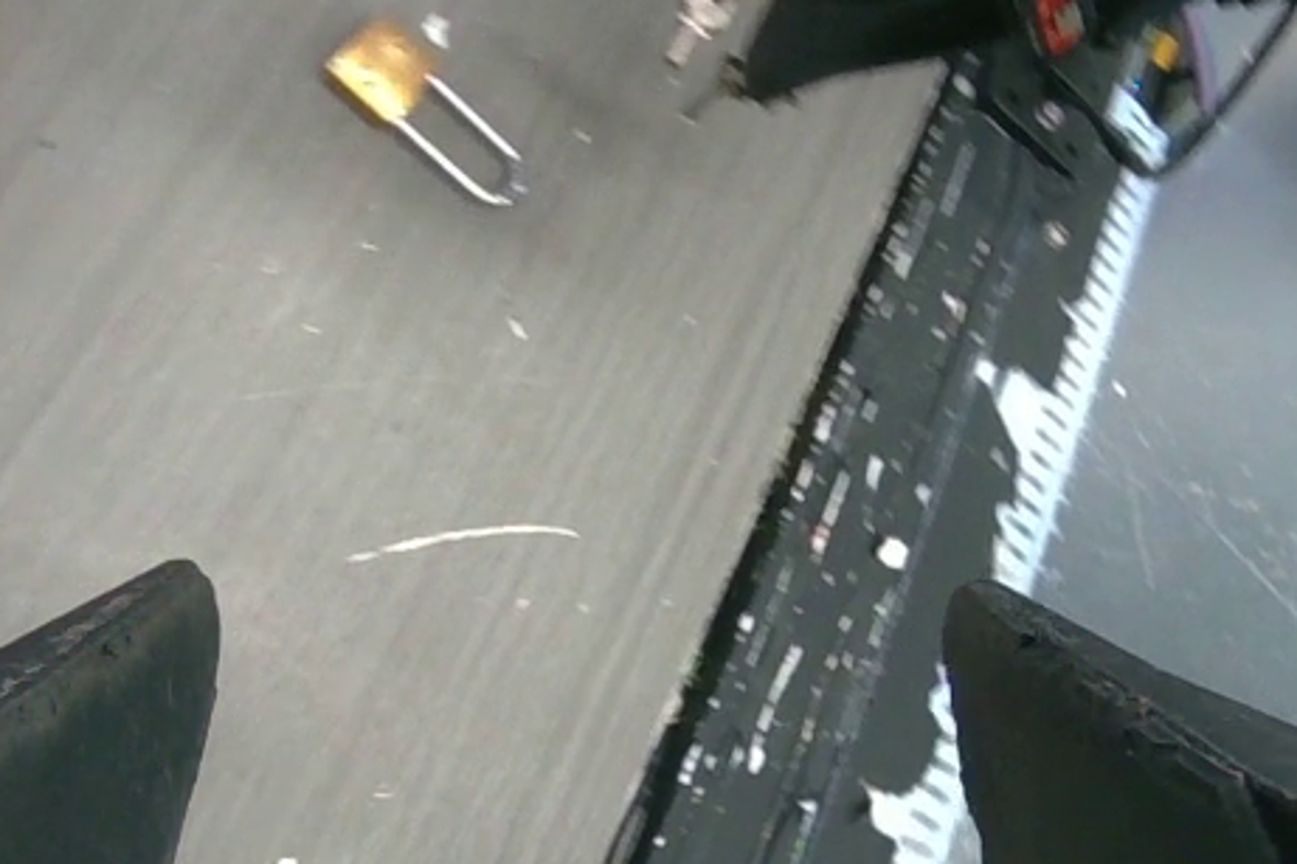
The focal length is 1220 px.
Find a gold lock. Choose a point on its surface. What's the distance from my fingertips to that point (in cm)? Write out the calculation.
Where the fingertips would meet: pixel (572, 601), depth ≈ 14.9 cm
Gold lock: pixel (381, 66), depth ≈ 39.5 cm
Forward = object depth − fingertip depth = 39.5 − 14.9 = 24.6 cm
Right of the fingertips ≈ -6.6 cm
Down from the fingertips ≈ -14.4 cm
Total distance = √(forward² + right² + down²) = √(24.6² + (-6.6)² + (-14.4)²) = 29.3 cm
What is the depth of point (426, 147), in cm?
40.7
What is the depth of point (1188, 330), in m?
0.595
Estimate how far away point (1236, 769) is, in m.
0.085
